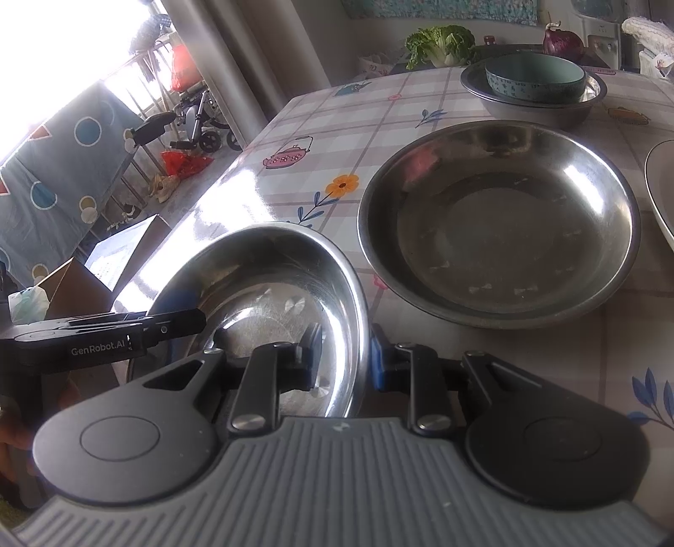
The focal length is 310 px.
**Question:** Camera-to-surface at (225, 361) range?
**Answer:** about 0.086 meters

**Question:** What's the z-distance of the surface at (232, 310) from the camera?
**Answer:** about 0.202 meters

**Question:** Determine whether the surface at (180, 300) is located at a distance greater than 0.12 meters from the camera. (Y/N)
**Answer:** Y

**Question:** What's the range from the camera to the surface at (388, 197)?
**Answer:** about 0.232 meters

